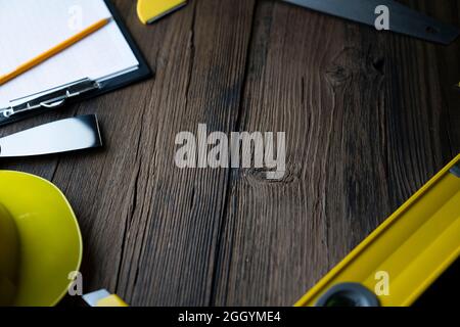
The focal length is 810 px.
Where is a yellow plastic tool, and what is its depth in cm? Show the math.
Pixel: (103, 299)
Edges: (83, 296), (127, 305)
Apparent size = sqrt((127 - 83)**2 + (305 - 296)**2) = 45 px
Physical size ~ 5.0 cm
Depth = focal length * physical size / apparent size = 810 * 5.0 / 45 = 90.0 cm
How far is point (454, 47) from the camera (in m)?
1.121
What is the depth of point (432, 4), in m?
1.181
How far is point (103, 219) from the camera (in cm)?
98.6
